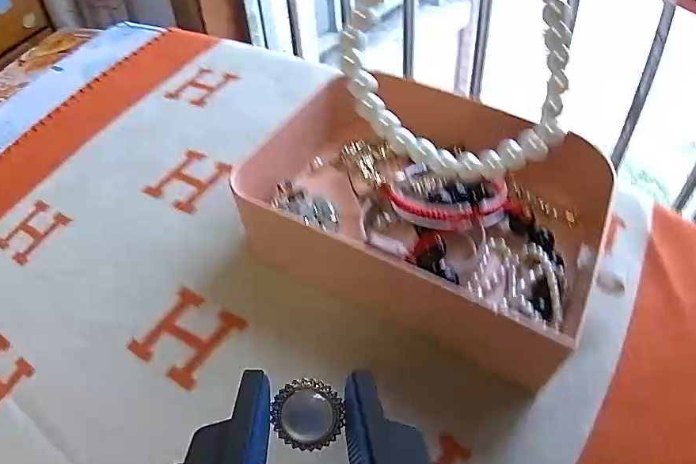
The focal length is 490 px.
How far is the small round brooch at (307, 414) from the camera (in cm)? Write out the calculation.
True size ≈ 1.8 cm
Edges: (307, 378), (307, 451)
Size in pixels = 451 - 378 = 73 px
Distance = focal length * true size / size in pixels = 490 * 1.8 / 73 = 12.1 cm
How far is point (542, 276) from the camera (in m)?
0.216
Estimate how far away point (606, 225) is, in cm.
18.8
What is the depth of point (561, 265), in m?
0.221
